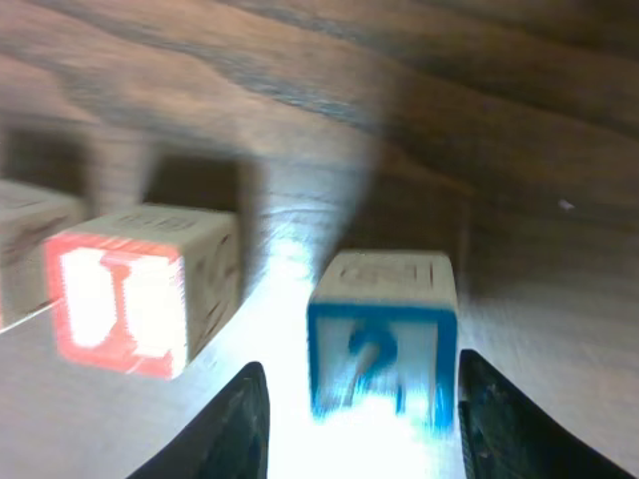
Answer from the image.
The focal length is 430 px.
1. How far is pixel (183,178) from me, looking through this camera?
Roughly 0.115 metres
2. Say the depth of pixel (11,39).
Roughly 0.115 metres
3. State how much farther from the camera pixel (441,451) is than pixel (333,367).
Roughly 0.034 metres
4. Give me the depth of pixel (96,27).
Roughly 0.109 metres
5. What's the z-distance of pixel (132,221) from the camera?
Roughly 0.104 metres
